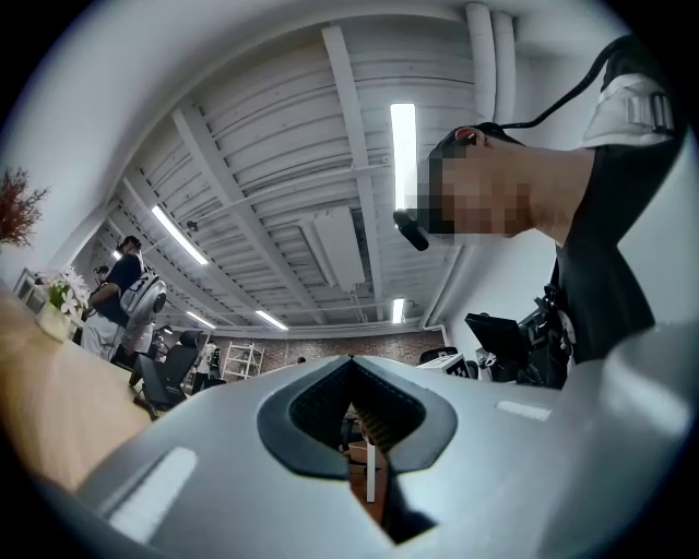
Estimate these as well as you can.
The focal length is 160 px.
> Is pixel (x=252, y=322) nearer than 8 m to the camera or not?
yes
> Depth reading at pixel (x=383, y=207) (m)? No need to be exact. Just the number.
2.2
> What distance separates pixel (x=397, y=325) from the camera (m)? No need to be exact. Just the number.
4.3
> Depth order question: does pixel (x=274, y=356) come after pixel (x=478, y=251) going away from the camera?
yes
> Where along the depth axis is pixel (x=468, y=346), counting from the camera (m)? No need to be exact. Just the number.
2.9
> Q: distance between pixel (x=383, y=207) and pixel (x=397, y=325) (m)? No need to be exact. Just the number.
3.3
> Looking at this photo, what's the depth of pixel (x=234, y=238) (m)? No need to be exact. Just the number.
2.6
